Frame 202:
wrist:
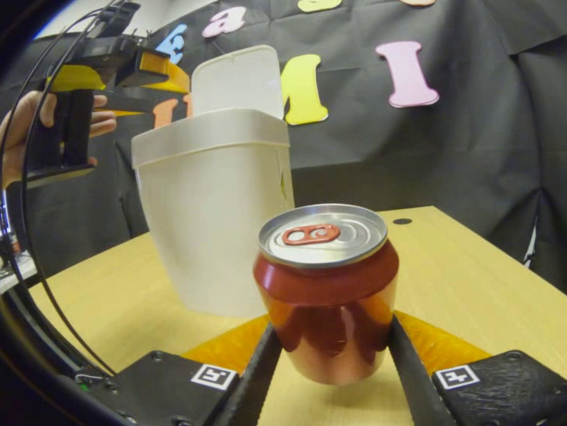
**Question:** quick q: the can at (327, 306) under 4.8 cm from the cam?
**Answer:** no

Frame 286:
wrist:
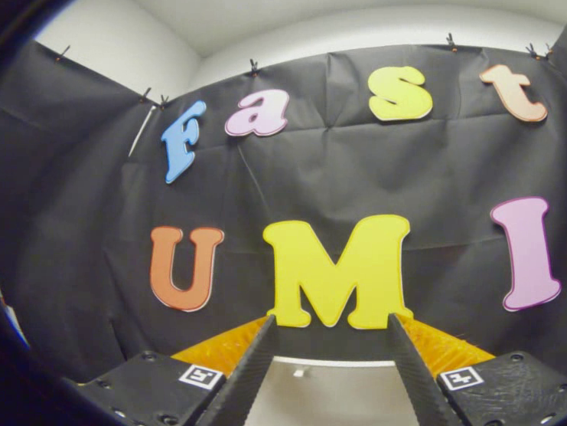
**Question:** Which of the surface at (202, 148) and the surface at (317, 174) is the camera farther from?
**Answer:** The more distant is the surface at (202, 148).

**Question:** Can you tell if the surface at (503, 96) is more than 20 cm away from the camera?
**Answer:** yes

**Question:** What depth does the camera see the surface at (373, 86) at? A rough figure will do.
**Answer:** The depth is 60 cm.

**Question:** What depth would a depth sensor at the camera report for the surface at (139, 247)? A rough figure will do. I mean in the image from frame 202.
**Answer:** The surface at (139, 247) sits about 77 cm away.

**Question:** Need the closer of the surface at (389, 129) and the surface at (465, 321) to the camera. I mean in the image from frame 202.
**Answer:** Should be the surface at (465, 321).

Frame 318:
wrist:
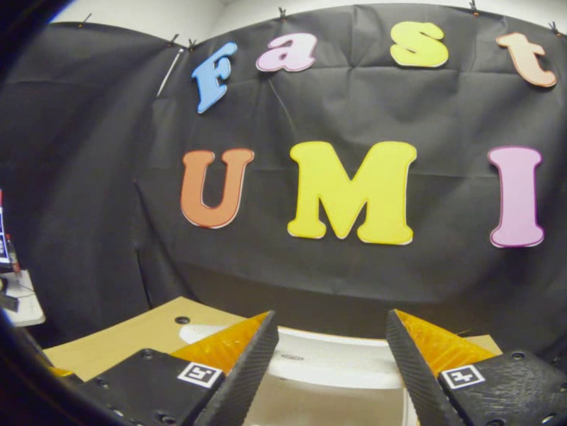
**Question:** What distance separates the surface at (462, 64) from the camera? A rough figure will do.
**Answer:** 44 cm.

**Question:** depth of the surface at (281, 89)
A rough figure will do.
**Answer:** Around 71 cm.

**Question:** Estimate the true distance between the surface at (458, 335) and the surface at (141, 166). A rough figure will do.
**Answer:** approx 141 cm

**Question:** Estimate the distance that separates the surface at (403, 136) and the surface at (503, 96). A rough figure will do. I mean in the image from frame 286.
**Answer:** Somewhere around 36 cm.

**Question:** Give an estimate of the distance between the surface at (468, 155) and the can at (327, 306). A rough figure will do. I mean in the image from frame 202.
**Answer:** About 79 cm apart.

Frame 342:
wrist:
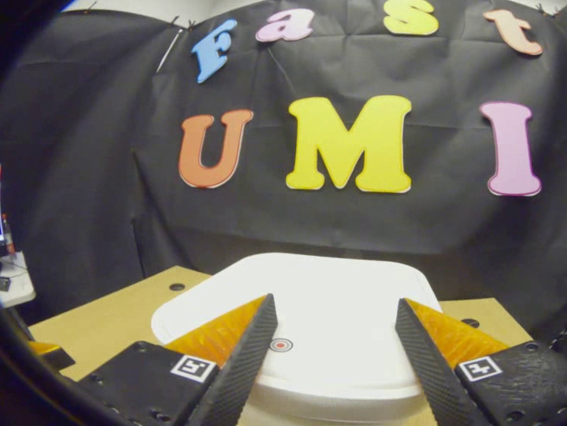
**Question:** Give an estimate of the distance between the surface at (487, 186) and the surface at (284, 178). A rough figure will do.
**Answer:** Roughly 57 cm.

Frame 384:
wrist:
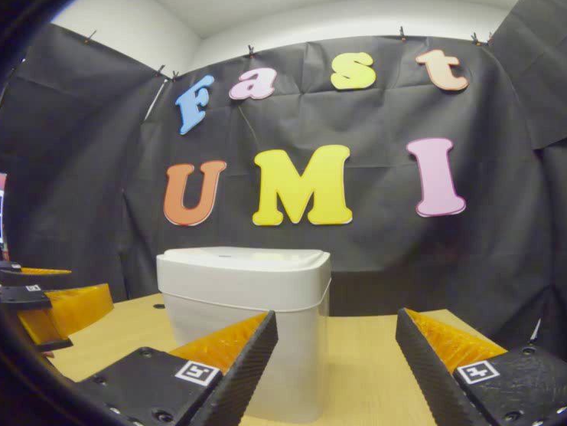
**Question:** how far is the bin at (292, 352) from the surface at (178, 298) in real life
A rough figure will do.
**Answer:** Best guess: 14 cm.

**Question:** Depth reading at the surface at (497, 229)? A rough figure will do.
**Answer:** About 55 cm from the camera.

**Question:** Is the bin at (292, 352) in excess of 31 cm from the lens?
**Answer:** no

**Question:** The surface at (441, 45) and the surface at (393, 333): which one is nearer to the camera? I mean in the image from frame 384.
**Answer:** the surface at (393, 333)

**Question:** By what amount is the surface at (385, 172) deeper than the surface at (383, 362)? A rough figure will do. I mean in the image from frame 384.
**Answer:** Depth difference is 33 cm.

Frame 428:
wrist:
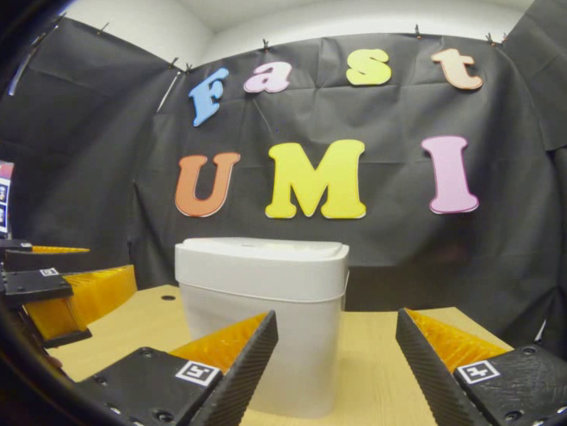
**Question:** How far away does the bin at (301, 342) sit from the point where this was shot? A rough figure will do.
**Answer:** The bin at (301, 342) sits about 22 cm away.

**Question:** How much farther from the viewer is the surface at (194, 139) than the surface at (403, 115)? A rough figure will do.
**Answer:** The gap is 33 cm.

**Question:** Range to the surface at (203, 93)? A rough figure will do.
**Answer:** 111 cm, roughly.

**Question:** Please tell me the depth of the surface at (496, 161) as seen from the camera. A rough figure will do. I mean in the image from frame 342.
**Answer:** That's 42 cm.

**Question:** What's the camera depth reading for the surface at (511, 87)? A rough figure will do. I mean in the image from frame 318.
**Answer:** It's about 36 cm away.

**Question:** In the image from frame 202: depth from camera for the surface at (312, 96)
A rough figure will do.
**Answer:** Estimated at 74 cm.

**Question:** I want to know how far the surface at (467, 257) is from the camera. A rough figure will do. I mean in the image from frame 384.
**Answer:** Roughly 59 cm.

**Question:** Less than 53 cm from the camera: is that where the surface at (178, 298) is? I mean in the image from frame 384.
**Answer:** yes

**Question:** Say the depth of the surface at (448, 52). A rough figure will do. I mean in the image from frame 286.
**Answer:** Looks like 50 cm.

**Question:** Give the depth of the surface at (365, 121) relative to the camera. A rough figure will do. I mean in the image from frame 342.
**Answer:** About 59 cm.

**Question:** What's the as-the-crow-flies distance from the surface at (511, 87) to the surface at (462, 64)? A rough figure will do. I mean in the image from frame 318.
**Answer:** Approximately 17 cm.

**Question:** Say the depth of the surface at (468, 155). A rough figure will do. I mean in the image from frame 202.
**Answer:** Somewhere near 58 cm.

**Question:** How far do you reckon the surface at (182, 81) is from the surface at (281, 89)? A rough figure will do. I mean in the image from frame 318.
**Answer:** 60 cm

